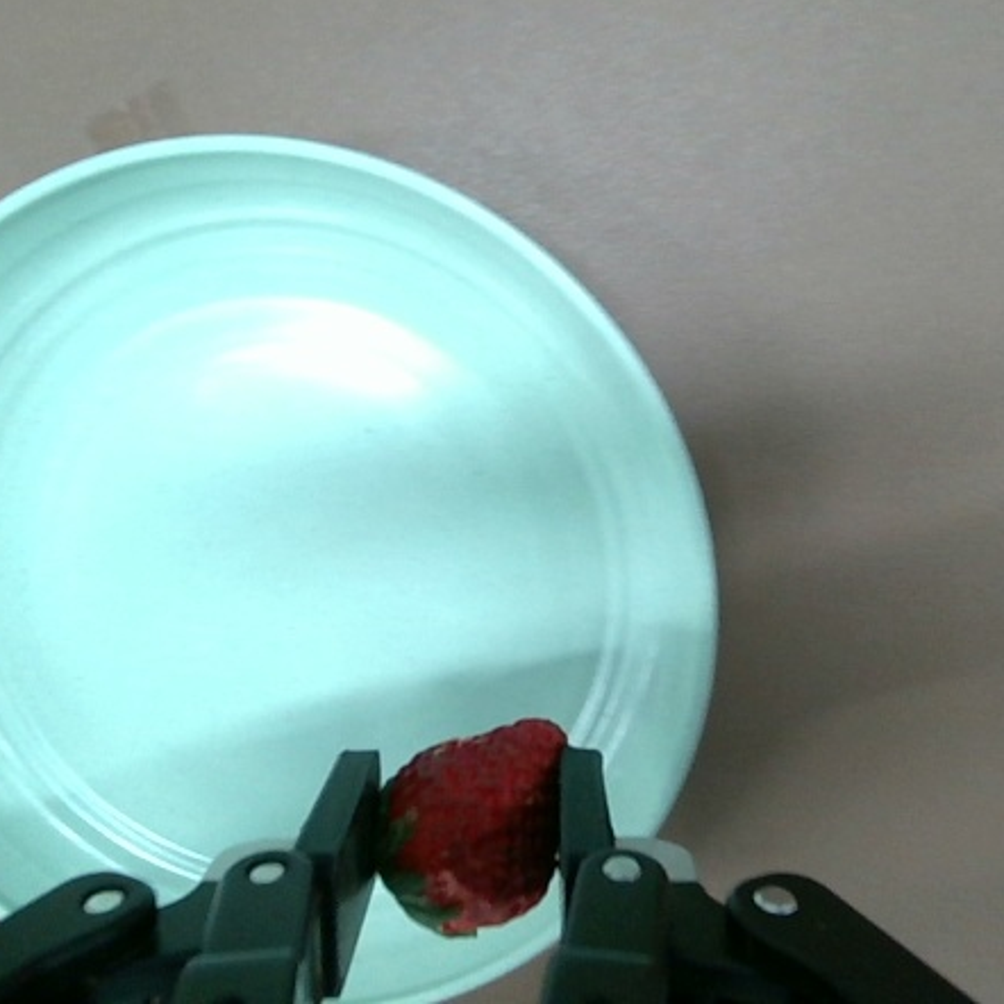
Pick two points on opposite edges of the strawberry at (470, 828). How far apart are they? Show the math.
Physical span ≈ 3.1 cm
Edge pixels: (462, 935), (478, 736)
Span in pixels = √((478 - 462)² + (935 - 736)²) = 200 px
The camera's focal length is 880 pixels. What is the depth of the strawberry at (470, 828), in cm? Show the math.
Distance from the camera = focal length · physical span / span in pixels = 880 · 3.1 / 200 = 13.6 cm
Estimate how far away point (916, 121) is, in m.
0.189
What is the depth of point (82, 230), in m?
0.190
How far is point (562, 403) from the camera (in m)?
0.190
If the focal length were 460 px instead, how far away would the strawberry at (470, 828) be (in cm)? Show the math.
Distance from the camera = focal length · physical span / span in pixels = 460 · 3.1 / 200 = 7.1 cm
